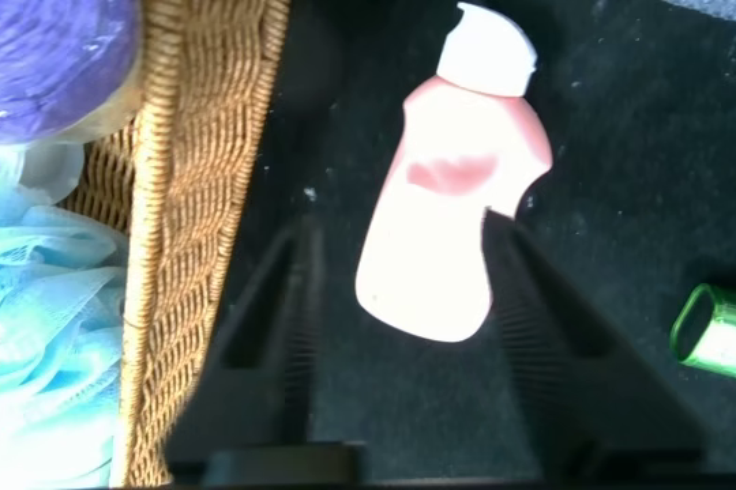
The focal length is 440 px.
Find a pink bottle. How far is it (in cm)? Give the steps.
Position in the image: (473, 151)
Endpoints: (395, 327), (521, 30)
Span in the image = √((521 - 395)² + (327 - 30)²) = 323 px
Real span ≈ 11.2 cm
Distance = focal length · real span / span in the image = 440 · 11.2 / 323 = 15.3 cm
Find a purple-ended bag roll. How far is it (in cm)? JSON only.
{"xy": [34, 55], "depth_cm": 8.3}
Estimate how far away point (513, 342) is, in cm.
9.6
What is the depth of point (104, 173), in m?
0.22
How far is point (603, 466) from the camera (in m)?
0.06
